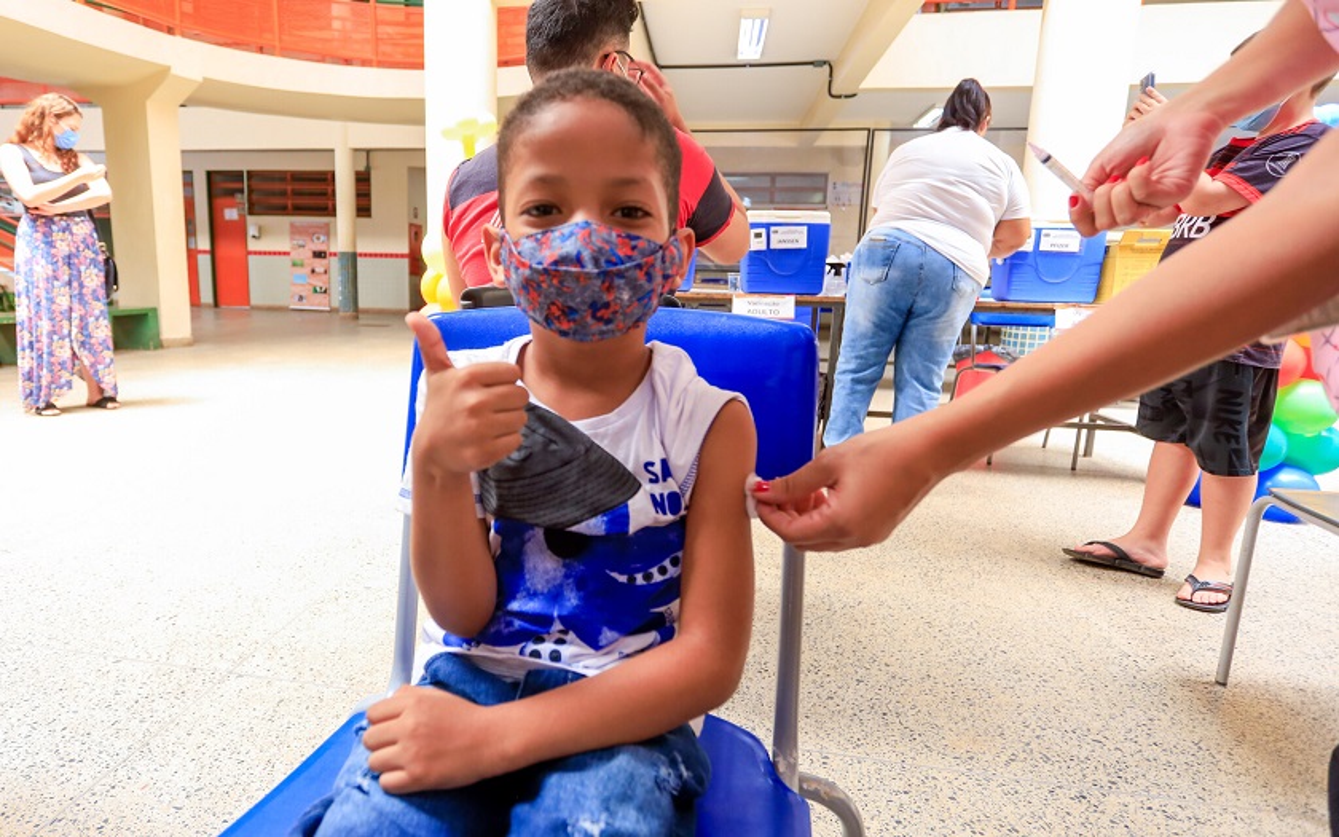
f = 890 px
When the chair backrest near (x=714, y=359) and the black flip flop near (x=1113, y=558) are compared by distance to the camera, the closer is the chair backrest.
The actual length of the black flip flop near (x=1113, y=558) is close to 0.25 metres.
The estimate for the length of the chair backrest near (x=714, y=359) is 0.39 metres.
